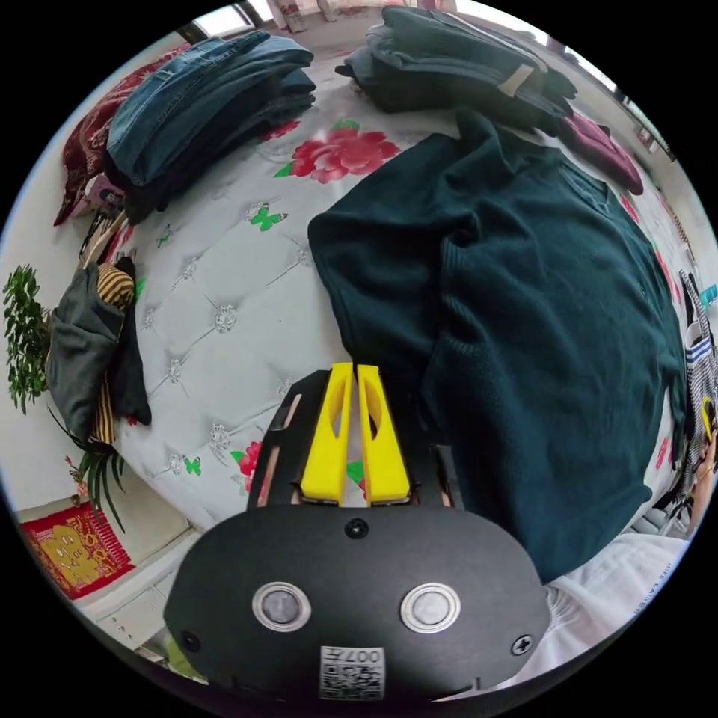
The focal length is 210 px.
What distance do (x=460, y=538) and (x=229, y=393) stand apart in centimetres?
23.2

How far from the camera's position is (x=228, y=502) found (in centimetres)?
19.6

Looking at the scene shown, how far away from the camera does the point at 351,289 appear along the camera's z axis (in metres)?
0.185

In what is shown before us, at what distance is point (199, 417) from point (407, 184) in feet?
1.192

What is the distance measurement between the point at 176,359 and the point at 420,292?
305 millimetres

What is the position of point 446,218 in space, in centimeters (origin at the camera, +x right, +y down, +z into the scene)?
(7.9, -13.7, 15.9)

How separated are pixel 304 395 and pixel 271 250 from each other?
7.31 inches

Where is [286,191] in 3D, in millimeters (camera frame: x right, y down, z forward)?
(-94, -215, 199)

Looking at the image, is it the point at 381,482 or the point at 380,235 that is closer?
the point at 381,482

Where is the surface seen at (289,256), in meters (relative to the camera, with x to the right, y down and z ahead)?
(-0.074, -0.112, 0.193)

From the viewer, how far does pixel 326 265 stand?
7.45 inches

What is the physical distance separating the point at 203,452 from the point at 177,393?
8.6 centimetres

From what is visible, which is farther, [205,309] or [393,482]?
[205,309]

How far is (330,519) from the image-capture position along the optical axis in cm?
4.8

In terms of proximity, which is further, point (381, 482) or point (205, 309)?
point (205, 309)

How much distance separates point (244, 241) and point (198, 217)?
0.480ft

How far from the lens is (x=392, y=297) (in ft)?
0.597

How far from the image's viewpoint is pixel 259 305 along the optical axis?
19.6 cm

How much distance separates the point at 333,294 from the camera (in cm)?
18.4

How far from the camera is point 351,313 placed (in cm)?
17.7

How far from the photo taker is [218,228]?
21.1cm
